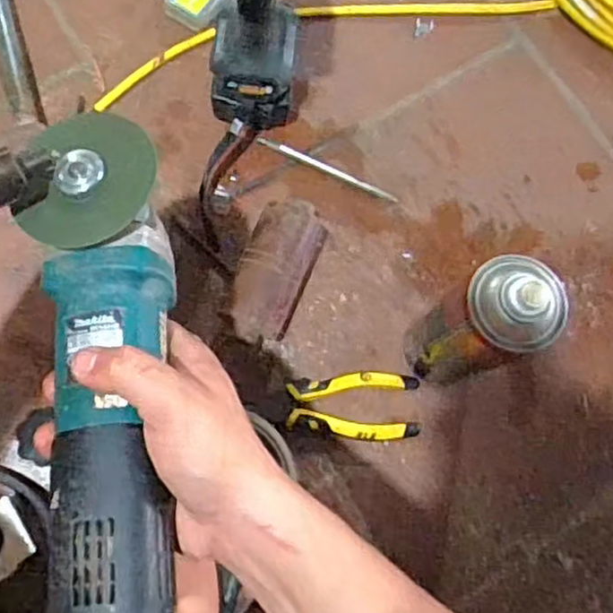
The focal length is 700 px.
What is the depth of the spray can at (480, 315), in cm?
52.7
